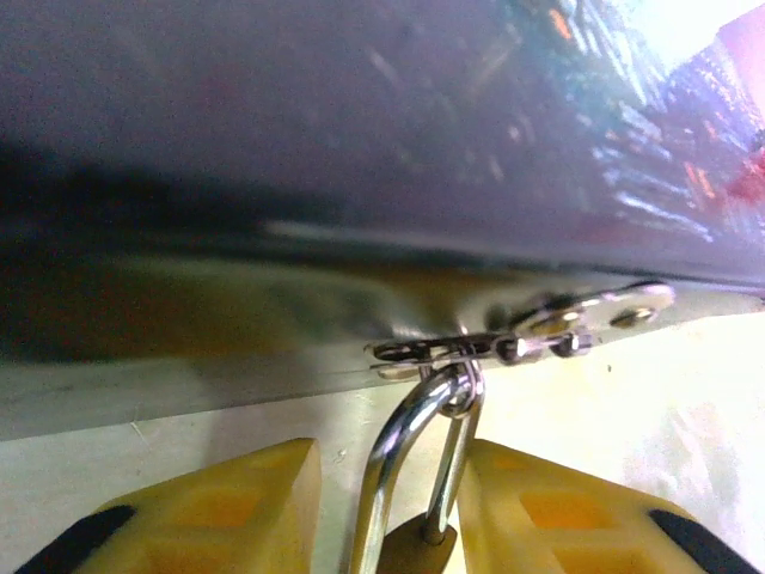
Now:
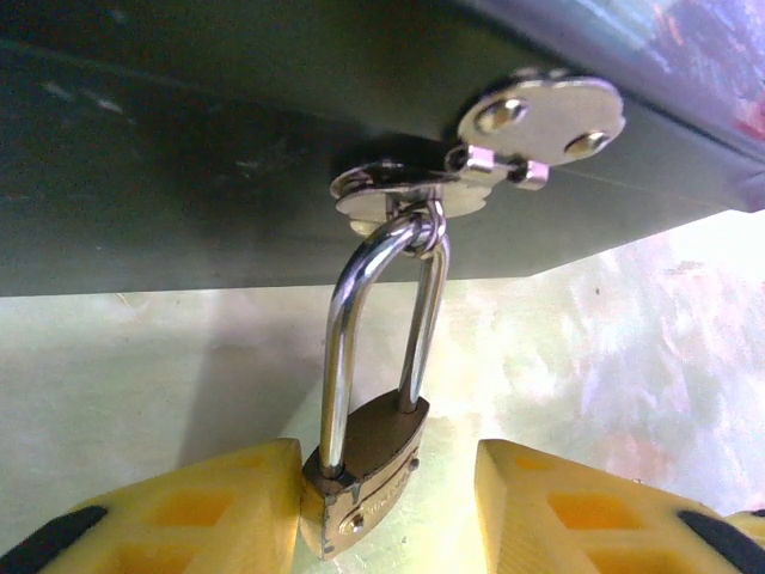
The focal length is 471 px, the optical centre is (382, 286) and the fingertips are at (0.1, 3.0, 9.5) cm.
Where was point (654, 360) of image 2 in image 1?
[671, 437]
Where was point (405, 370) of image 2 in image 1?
[433, 502]
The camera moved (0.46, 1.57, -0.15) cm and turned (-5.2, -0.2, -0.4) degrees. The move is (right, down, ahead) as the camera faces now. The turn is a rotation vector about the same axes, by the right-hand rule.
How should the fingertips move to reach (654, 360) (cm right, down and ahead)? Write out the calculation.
Same point in image 1: (671, 437)
Lens distortion: small
Without the rotation = (671, 437) rotated by (5.2, 0.2, 0.4) degrees = (665, 393)
Parallax in y = 393 − 360 = 33 px
Pixels from centre = 393 − 286 = 107 px
Depth = (focal length × move down − pixels from centre × move ahead) ÷ parallax = (471 × 1.57 − 107 × (-0.15)) ÷ 33 = (739.47 − (-16.05)) ÷ 33 = 755.52 ÷ 33 = 22.9 cm
Right of the camera ≈ 13.4 cm
Down from the camera ≈ 3.6 cm
Offset = (right, down, depth) − fingertips = (13.4, 3.6, 22.9) − (0.1, 3.0, 9.5) = (13.3, 0.6, 13.4) cm
Between the fingers? no
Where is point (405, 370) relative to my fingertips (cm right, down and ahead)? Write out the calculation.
Same point in image 1: (433, 502)
Lens distortion: small
Without the rotation = (433, 502) rotated by (5.2, 0.2, 0.4) degrees = (431, 453)
Parallax in y = 453 − 370 = 83 px
Pixels from centre = 453 − 286 = 167 px
Depth = (focal length × move down − pixels from centre × move ahead) ÷ parallax = (471 × 1.57 − 167 × (-0.15)) ÷ 83 = (739.47 − (-25.05)) ÷ 83 = 764.52 ÷ 83 = 9.2 cm
Right of the camera = (x − centre x) × depth ÷ focal length = (405 − 382) × 9.2 ÷ 471 = 0.4 cm
Down from the camera = (y − centre y) × depth ÷ focal length = (370 − 286) × 9.2 ÷ 471 = 1.6 cm
Offset = (right, down, depth) − fingertips = (0.4, 1.6, 9.2) − (0.1, 3.0, 9.5) = (0.3, -1.4, -0.3) cm
Between the fingers? maybe
